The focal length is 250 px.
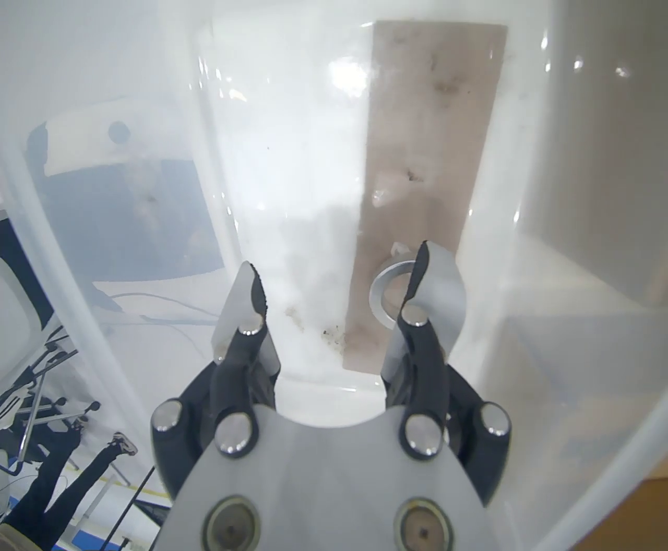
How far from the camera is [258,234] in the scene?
16.3cm

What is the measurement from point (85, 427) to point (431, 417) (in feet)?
10.007

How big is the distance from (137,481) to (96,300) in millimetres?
3259

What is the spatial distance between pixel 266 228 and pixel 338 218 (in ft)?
0.157

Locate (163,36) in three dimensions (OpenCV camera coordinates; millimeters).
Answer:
(-91, -123, 122)

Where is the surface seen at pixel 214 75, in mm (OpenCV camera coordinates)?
(-63, -101, 127)

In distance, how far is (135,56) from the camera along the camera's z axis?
12.9cm

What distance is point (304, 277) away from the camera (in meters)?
0.171

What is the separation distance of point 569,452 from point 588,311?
84mm

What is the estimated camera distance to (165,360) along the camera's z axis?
0.791 ft

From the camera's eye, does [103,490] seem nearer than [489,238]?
No

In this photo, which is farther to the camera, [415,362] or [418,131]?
[418,131]

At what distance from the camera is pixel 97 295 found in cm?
22.0

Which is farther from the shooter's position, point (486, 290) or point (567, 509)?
point (486, 290)

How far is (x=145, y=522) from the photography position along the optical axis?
75.40 inches

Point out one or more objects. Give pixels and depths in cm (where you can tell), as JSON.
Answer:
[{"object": "brown strip", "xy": [428, 157], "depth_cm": 12.6}, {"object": "metal ring", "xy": [376, 298]}]

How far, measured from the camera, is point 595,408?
0.084 metres

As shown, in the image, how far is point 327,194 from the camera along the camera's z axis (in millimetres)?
144
